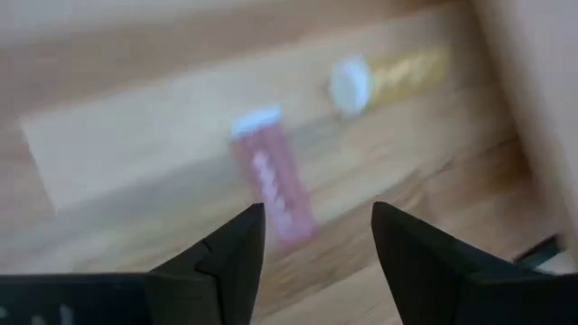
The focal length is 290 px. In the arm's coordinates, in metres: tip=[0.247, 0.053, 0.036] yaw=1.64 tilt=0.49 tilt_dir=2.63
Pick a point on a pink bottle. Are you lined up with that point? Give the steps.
Pink bottle: pixel (272, 171)
Spot straight below the gripper: (286, 206)
Error right in the image ~ -0.008 m
Error up in the image ~ 0.019 m
Image right, in the arm's axes = (cos(yaw), sin(yaw)) = (cos(1.64), sin(1.64)) = (-0.069, 0.998)
Image up, in the arm's axes = (-sin(yaw), cos(yaw)) = (-0.998, -0.069)
Move = error right * image right + error up * image up = -0.008 * (-0.069, 0.998) + 0.019 * (-0.998, -0.069) = (-0.018, -0.009) m
Target = tip + move = (0.247, 0.053) + (-0.018, -0.009) = (0.229, 0.044) m
Length of the move = sqrt((-0.018)**2 + (-0.009)**2) = 0.02012 m
Lined up (within 0.02 m)? 0.02012 >= 0.02, so no
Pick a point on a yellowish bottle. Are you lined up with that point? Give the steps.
Yellowish bottle: pixel (386, 76)
Spot straight below the gripper: (286, 206)
Error right in the image ~ 0.061 m
Error up in the image ~ 0.076 m
Image right, in the arm's axes = (cos(yaw), sin(yaw)) = (cos(1.64), sin(1.64)) = (-0.069, 0.998)
Image up, in the arm's axes = (-sin(yaw), cos(yaw)) = (-0.998, -0.069)
Move = error right * image right + error up * image up = 0.061 * (-0.069, 0.998) + 0.076 * (-0.998, -0.069) = (-0.080, 0.056) m
Target = tip + move = (0.247, 0.053) + (-0.080, 0.056) = (0.167, 0.109) m
Length of the move = sqrt((-0.080)**2 + 0.056**2) = 0.098 m
Lined up (within 0.02 m)? 0.098 >= 0.02, so no
